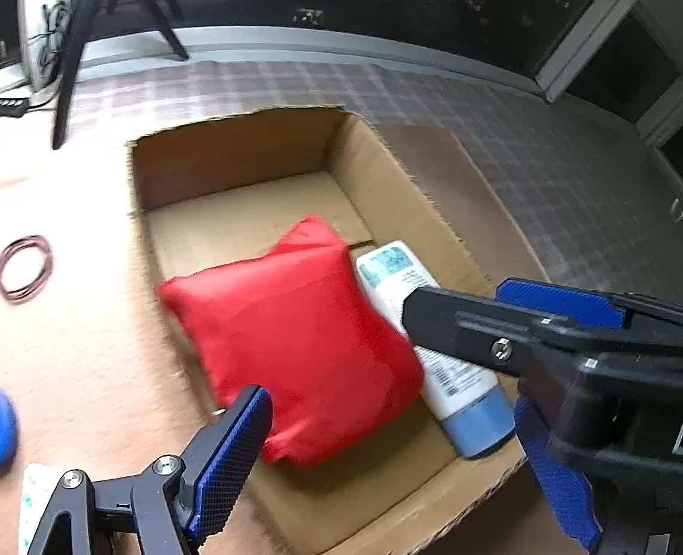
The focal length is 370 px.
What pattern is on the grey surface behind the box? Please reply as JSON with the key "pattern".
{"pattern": "plaid"}

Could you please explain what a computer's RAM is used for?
RAM temporarily holds the data and programs that a computer is currently using.

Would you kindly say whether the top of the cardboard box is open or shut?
It is open.

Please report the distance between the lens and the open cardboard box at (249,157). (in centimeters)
25.0

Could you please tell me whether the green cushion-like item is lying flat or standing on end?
It's red, and lying flat.

